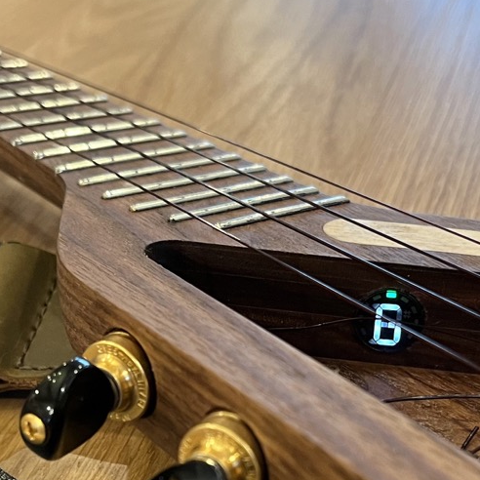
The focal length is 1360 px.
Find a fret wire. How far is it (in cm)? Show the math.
Pixel: (157, 169)
Edges: (77, 182), (239, 155)
Size in the image = √((239 - 77)² + (182 - 155)²) = 164 px
True size ≈ 4.4 cm
Distance from the camera = focal length × true size / size in the image = 1360 × 4.4 / 164 = 36.5 cm
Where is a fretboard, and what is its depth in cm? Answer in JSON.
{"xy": [34, 114], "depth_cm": 40.3}
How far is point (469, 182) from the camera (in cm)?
42.8
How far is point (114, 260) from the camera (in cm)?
31.5
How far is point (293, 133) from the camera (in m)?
0.453
